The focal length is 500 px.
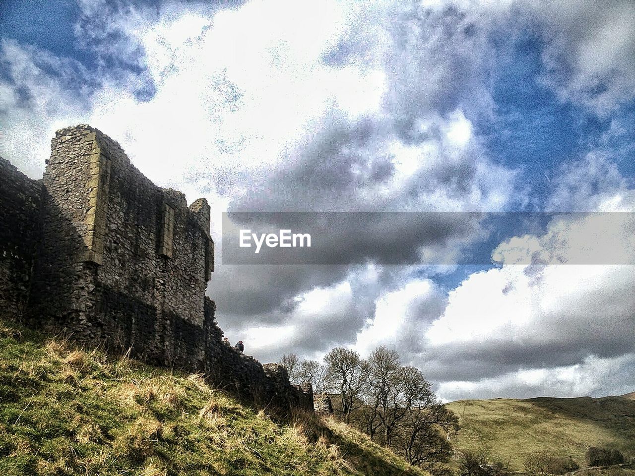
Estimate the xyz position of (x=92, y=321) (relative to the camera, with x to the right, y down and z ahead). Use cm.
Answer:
(-670, 248, 1488)

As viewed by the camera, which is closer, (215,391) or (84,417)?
(84,417)

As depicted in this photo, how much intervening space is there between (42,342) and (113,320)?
3.15 m

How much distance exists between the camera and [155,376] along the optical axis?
14.7 m

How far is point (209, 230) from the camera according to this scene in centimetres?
2312

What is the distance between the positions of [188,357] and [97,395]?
8.52 meters

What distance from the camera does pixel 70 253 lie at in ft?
50.1

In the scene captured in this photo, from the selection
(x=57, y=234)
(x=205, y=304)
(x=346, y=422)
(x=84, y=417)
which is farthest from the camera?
(x=346, y=422)

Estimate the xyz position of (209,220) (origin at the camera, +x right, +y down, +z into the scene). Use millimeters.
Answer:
(-5036, -795, 23188)

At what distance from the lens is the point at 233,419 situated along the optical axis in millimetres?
14219

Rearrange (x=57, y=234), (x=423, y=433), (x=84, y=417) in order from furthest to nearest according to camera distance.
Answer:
(x=423, y=433) > (x=57, y=234) > (x=84, y=417)

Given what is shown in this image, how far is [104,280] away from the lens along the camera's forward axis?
615 inches

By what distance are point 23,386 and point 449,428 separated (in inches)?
1545

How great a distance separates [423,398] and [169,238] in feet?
93.7

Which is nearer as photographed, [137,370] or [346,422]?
[137,370]

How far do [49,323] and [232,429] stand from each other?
6.32m

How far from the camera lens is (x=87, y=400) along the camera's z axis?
10344 mm

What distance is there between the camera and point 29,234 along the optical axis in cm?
1574

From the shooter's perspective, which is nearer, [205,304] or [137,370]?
[137,370]

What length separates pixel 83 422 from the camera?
935 centimetres

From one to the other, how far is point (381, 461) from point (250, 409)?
25.7 ft

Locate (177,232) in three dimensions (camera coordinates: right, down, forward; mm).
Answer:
(-5622, -210, 20094)

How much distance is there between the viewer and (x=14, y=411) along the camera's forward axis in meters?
8.59
